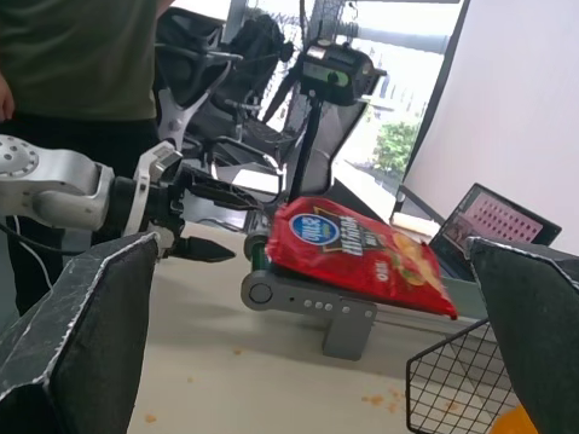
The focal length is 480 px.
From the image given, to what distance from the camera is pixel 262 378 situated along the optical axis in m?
0.432

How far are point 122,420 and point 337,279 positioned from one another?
39.2 centimetres

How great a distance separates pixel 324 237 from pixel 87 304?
424 millimetres

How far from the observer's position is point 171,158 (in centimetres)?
47.4

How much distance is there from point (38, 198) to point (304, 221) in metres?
0.251

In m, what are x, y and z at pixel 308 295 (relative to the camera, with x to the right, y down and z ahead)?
(0.018, 0.075, 0.462)

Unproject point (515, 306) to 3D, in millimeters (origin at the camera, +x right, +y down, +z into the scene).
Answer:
(41, 16, 87)

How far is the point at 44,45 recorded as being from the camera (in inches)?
35.28

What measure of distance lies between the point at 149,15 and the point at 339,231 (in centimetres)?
71.4

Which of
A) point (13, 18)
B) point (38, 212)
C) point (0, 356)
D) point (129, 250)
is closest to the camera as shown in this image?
point (0, 356)

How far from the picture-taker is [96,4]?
0.901 meters

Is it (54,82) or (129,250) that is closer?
(129,250)

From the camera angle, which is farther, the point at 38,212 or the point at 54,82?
the point at 54,82

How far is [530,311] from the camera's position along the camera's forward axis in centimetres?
8.3

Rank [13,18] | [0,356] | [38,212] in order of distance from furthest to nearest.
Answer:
[13,18], [38,212], [0,356]

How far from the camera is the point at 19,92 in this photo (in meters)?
0.910

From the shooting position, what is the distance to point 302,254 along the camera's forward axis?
0.456 meters

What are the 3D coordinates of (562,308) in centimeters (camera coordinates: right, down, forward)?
(4.2, 1.4, 7.5)

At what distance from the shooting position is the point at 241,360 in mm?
446

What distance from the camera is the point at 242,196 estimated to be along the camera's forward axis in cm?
53.4

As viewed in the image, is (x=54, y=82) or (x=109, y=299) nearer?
(x=109, y=299)

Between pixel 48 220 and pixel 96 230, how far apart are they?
1.55 inches
